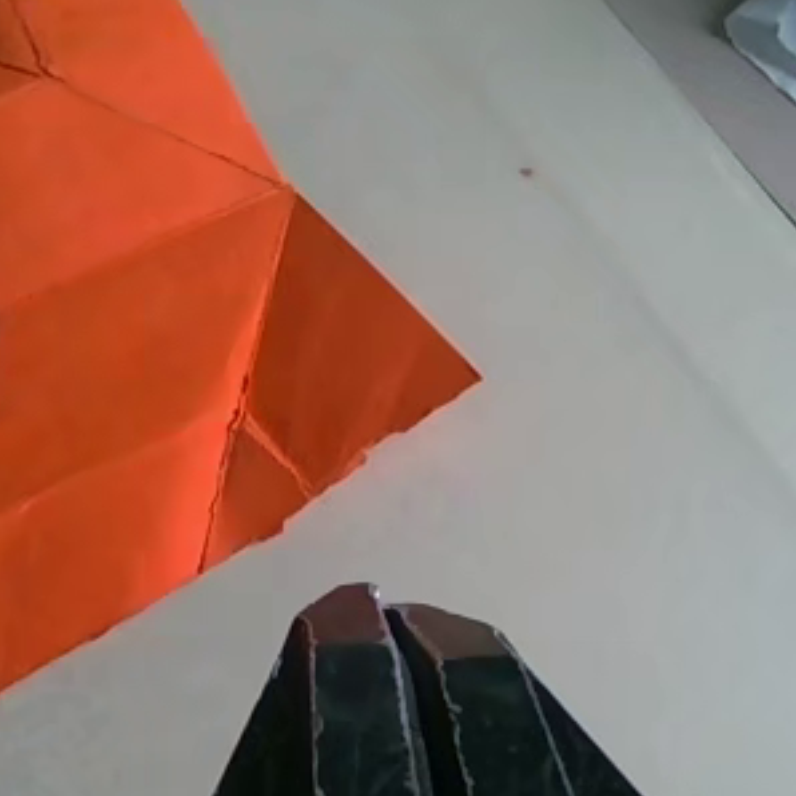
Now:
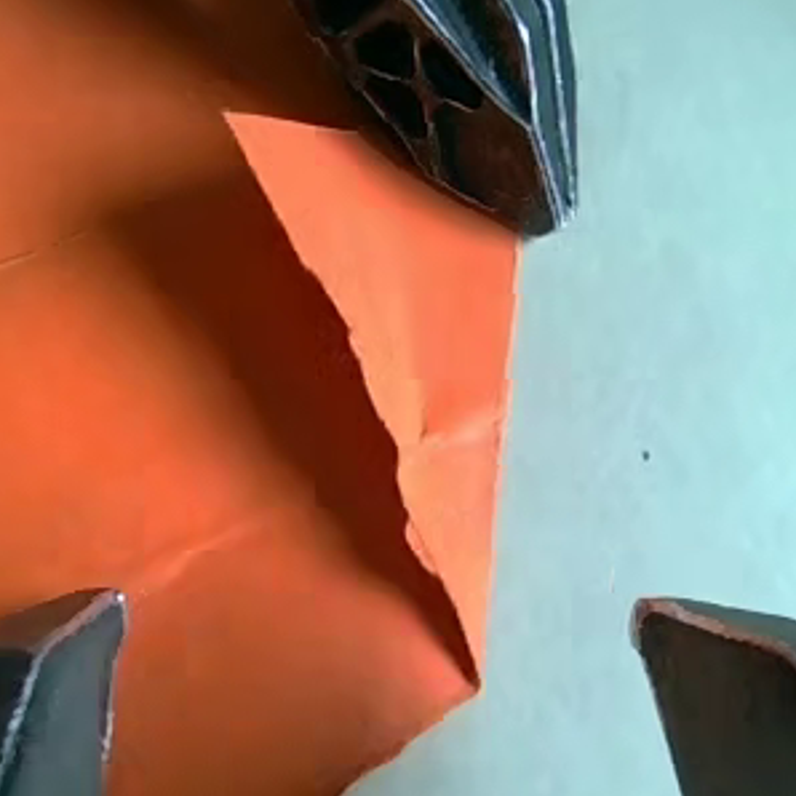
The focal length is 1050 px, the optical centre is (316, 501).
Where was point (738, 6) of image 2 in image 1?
[432, 97]
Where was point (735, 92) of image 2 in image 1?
[423, 165]
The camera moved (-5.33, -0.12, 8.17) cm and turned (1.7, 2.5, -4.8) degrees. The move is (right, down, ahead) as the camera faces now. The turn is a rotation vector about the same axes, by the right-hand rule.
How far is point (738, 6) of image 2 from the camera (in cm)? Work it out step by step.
In image 1: (432, 97)
Lens distortion: small
With the camera's turn undone = (432, 97) rotated by (-1.7, -2.5, 4.8) degrees = (416, 143)
Disparity in x = 416 - 738 = -322 px
Pixels from centre = 416 - 316 = 100 px
Depth = (focal length * move right - pixels from centre * move ahead) / disparity = (1050 * (-5.33) - 100 * 8.17) / (-322) = (-5596.5 - 817) / (-322) = -6413.5 / (-322) = 19.9 cm
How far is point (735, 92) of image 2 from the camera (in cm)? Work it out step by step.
In image 1: (423, 165)
Lens distortion: small
With the camera's turn undone = (423, 165) rotated by (-1.7, -2.5, 4.8) degrees = (402, 208)
Disparity in x = 402 - 735 = -333 px
Pixels from centre = 402 - 316 = 86 px
Depth = (focal length * move right - pixels from centre * move ahead) / disparity = (1050 * (-5.33) - 86 * 8.17) / (-333) = (-5596.5 - 702.62) / (-333) = -6299.12 / (-333) = 18.9 cm
